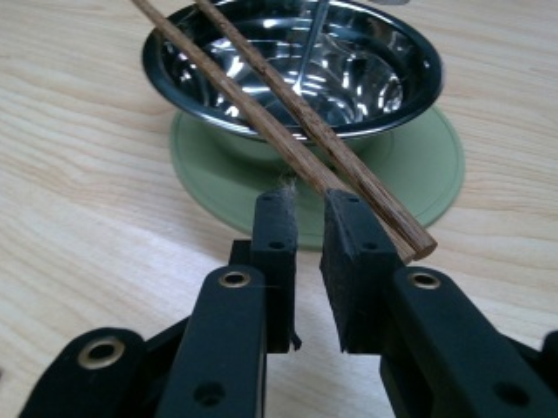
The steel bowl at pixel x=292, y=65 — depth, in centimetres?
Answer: 22.3
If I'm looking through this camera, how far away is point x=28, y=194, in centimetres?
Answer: 17.8
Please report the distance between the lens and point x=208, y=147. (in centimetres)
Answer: 19.9
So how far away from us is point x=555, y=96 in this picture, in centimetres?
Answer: 26.0
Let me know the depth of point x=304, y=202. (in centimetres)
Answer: 17.7
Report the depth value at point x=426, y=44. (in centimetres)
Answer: 18.7
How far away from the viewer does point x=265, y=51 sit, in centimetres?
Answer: 22.2
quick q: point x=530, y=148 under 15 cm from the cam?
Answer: no
